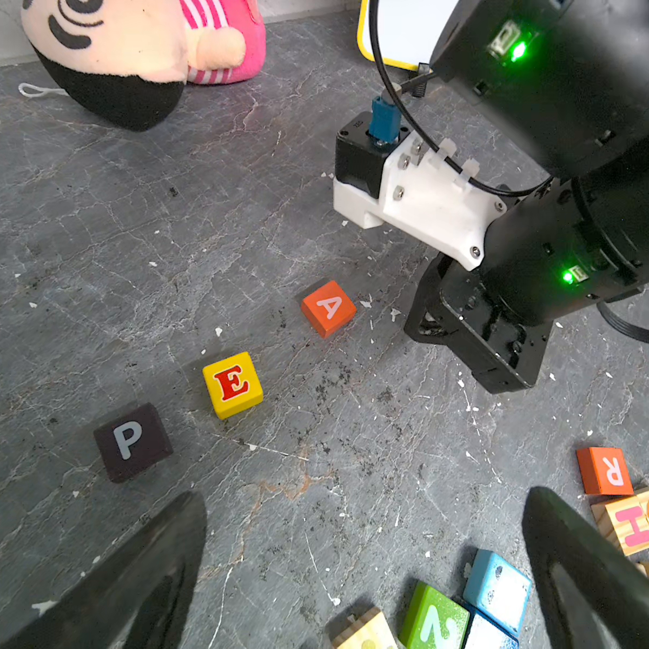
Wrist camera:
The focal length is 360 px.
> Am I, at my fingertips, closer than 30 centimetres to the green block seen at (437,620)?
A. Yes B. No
A
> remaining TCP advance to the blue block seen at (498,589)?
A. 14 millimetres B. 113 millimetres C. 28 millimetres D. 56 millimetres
D
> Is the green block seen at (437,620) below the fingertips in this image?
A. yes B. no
A
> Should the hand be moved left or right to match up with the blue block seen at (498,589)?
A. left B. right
B
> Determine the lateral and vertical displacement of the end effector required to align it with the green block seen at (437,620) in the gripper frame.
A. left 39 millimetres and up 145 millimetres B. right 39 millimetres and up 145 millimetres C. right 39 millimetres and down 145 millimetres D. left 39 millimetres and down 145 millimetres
C
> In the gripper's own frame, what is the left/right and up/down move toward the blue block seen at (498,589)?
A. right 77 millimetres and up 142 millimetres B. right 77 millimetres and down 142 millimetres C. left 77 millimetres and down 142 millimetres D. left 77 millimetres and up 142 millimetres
B
